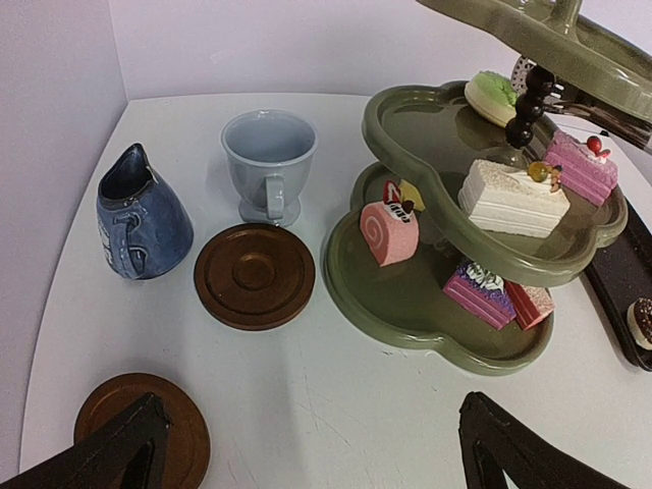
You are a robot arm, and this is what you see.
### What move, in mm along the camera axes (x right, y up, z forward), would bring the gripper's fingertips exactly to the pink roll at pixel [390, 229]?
(67, 60, 215)

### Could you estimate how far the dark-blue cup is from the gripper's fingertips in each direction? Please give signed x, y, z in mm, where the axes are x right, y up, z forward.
(-141, 61, 170)

